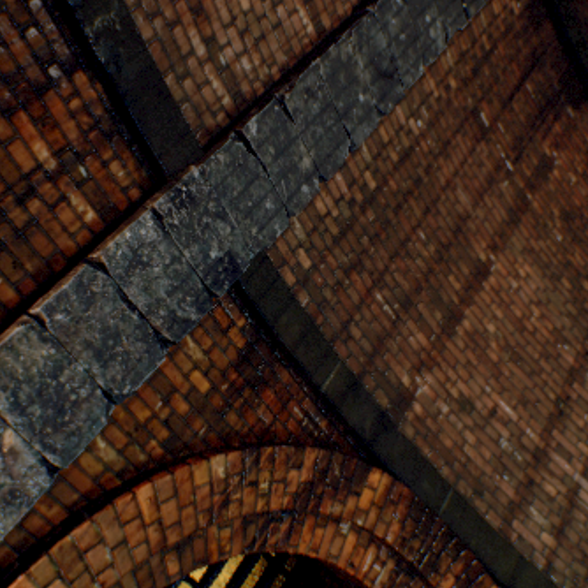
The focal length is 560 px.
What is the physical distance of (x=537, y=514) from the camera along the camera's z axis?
4.79 m

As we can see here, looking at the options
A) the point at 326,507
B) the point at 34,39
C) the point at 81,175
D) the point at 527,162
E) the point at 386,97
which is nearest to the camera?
the point at 34,39

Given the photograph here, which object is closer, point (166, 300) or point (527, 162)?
point (166, 300)

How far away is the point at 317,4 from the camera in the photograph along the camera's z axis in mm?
3772

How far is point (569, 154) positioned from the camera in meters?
6.12

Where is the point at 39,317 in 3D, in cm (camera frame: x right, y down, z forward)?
(-116, 11, 250)

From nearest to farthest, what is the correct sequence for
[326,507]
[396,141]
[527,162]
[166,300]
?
1. [166,300]
2. [326,507]
3. [396,141]
4. [527,162]

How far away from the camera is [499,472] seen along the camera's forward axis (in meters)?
4.74

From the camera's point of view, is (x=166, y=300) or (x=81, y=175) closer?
(x=81, y=175)

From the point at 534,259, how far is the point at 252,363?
3281mm

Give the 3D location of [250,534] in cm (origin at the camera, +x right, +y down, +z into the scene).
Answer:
(-28, 150, 355)

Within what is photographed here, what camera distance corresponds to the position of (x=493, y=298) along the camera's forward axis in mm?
5121

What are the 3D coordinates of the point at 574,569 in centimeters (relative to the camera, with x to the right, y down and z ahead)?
(226, 223, 477)

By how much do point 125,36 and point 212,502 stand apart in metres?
2.53

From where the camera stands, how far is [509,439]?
487 cm

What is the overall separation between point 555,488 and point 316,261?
2.94m

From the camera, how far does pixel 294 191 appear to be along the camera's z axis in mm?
3527

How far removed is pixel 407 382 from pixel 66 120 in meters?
3.08

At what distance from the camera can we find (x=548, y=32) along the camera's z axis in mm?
6121

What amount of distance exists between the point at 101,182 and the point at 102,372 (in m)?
0.96

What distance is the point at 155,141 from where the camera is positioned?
9.46ft

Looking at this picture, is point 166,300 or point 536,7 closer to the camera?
point 166,300

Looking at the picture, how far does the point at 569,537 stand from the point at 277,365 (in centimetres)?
305
